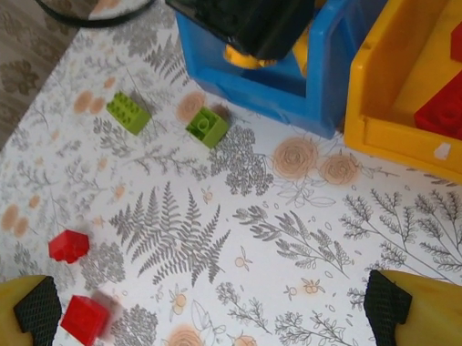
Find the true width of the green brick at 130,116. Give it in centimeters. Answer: 2.9 centimeters wide.
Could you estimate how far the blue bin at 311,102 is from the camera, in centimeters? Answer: It's roughly 25.5 centimeters from the lens.
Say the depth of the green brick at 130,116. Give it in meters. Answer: That's 0.438 meters.
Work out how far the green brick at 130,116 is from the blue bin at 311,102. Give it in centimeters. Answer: That's roughly 24.9 centimeters.
